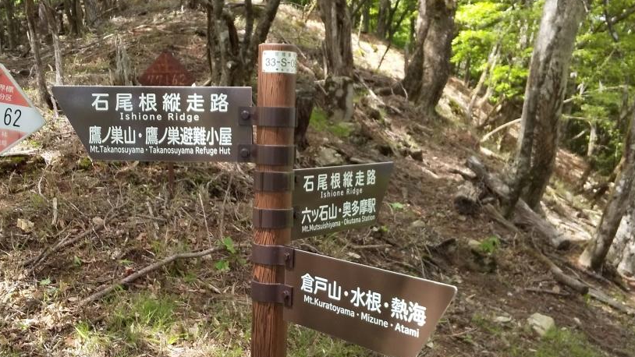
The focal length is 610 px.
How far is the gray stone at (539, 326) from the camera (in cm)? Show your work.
Endpoints: (527, 324), (555, 324)
Real size ~ 27.4 cm
Size in pixels = 555 - 527 = 28 px
Depth = focal length * real size / size in pixels = 610 * 27.4 / 28 = 596.9 cm
